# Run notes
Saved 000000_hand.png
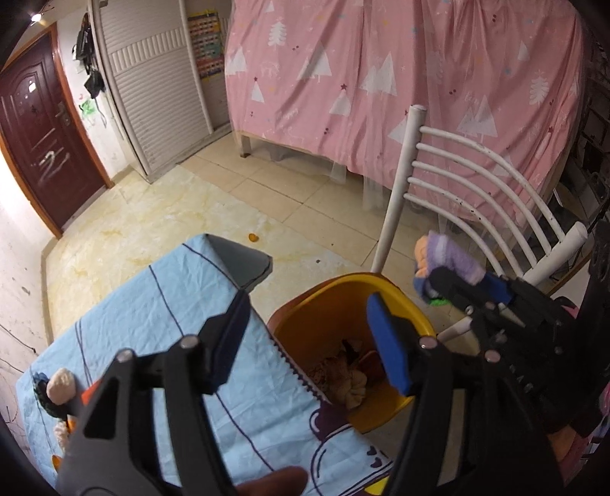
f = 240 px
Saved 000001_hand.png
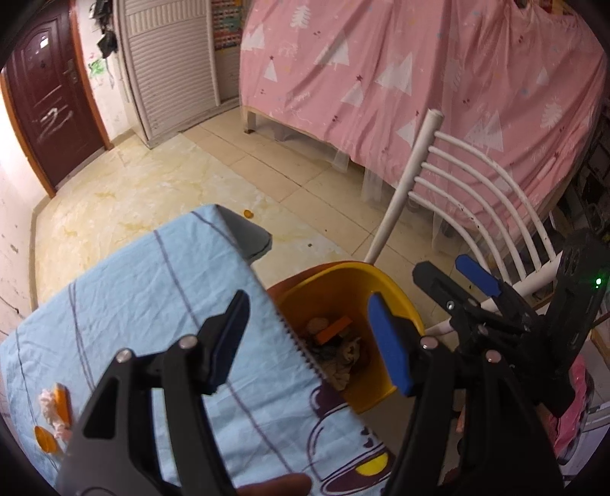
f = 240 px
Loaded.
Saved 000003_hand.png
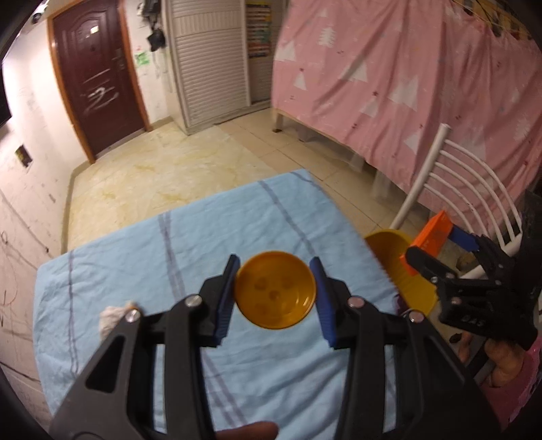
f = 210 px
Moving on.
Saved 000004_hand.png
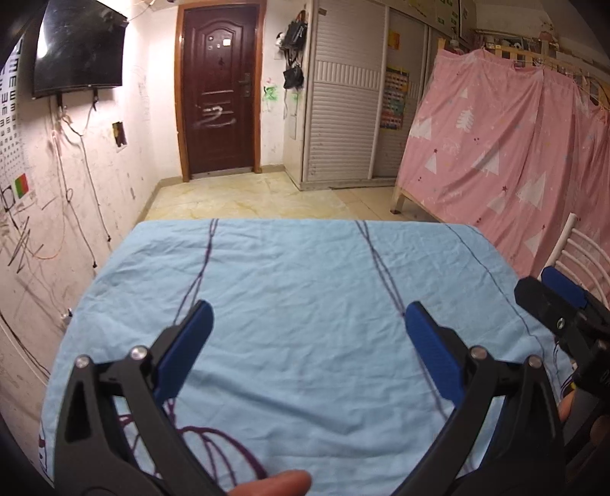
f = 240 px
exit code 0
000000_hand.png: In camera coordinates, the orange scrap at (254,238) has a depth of 1.264m.
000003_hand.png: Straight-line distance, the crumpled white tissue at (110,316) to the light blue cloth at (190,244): 0.143m.
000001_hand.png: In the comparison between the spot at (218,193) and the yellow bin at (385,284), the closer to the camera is the yellow bin at (385,284).
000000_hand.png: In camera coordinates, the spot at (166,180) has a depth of 1.685m.
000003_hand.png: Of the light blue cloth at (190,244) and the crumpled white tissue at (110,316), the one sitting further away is the light blue cloth.
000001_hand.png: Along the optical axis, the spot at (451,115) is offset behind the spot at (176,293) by 0.607m.
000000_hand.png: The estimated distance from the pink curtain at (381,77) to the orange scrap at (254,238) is 1.062m.
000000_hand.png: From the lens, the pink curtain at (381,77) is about 0.864m away.
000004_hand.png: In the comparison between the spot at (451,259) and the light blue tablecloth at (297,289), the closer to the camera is the light blue tablecloth at (297,289).
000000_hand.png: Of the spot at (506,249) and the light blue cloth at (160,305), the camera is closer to the light blue cloth at (160,305).
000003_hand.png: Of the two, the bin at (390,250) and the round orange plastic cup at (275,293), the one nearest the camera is the round orange plastic cup.
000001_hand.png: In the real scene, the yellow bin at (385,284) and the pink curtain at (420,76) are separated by 0.974m, point to point.
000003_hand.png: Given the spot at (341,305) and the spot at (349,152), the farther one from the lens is the spot at (349,152).
